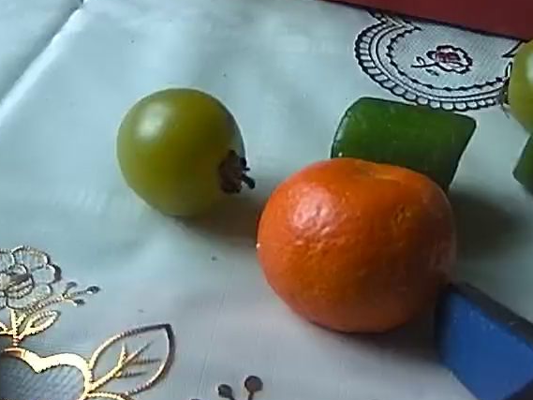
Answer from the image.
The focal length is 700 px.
In a mirror-image copy of the picture, is the green tomato at (180, 153) farther left than the bigger orange at (358, 246)? Format: JSON Answer: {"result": "no"}
From the camera's view, to catch the green tomato at (180, 153) before it topples sideways into the bigger orange at (358, 246), put the support on its left or right side? Format: JSON Answer: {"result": "right"}
